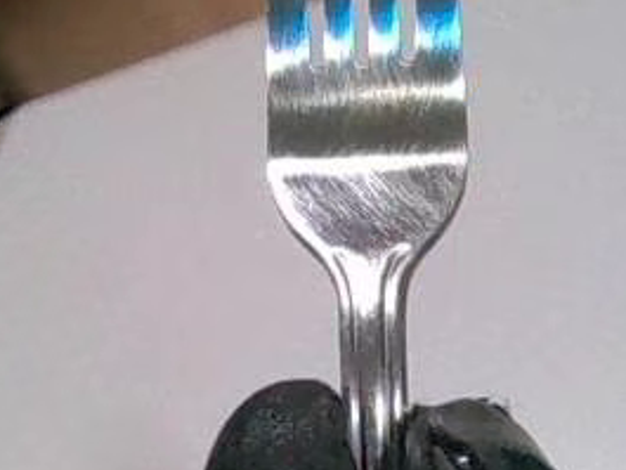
What is the true 3D distance from the surface at (605,253) to the surface at (239,442)?
A. 24.9 cm
B. 15.8 cm
=> A. 24.9 cm
What is the Euclidean distance between the surface at (81,454) and the surface at (305,178)?
A. 22.9 cm
B. 34.3 cm
=> A. 22.9 cm
what is distance of the surface at (613,327) to the camera
A. 4.2 cm
B. 15.0 cm
C. 28.2 cm
D. 8.0 cm
=> C. 28.2 cm
Depth-wise, which is further back, the surface at (239,442) or the surface at (305,178)?
A. the surface at (305,178)
B. the surface at (239,442)
=> A. the surface at (305,178)
what is distance of the surface at (81,454) to the camera
A. 7.3 cm
B. 3.5 cm
C. 31.4 cm
D. 15.1 cm
=> C. 31.4 cm
Estimate how far from the lens the surface at (605,253) is.
A. 235.4 cm
B. 31.1 cm
C. 119.9 cm
D. 61.1 cm
=> B. 31.1 cm
